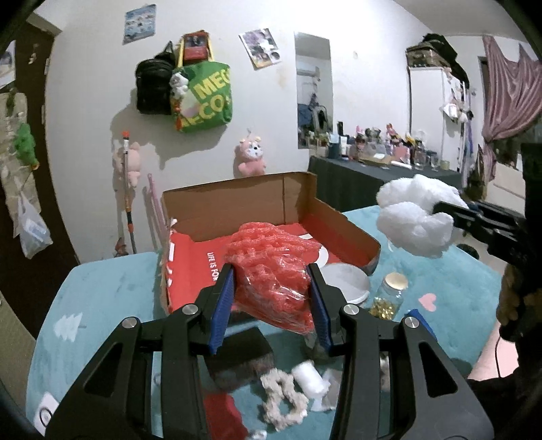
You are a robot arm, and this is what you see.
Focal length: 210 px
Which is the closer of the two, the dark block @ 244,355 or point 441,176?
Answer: the dark block @ 244,355
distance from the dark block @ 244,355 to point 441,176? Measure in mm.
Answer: roughly 1537 mm
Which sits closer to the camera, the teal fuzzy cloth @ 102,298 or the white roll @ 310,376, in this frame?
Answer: the white roll
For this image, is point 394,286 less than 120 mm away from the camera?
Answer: no
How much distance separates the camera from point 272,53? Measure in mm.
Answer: roughly 1035 mm
